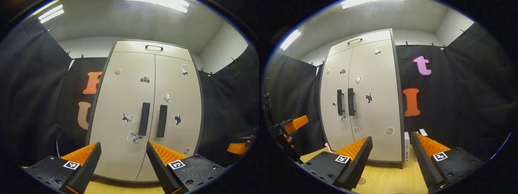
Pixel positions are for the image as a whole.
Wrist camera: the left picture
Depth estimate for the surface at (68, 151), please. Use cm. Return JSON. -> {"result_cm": 64.7}
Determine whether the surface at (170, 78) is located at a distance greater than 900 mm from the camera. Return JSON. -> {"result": false}
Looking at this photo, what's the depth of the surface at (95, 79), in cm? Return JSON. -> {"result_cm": 93.6}
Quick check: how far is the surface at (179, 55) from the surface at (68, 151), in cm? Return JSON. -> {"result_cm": 132.4}
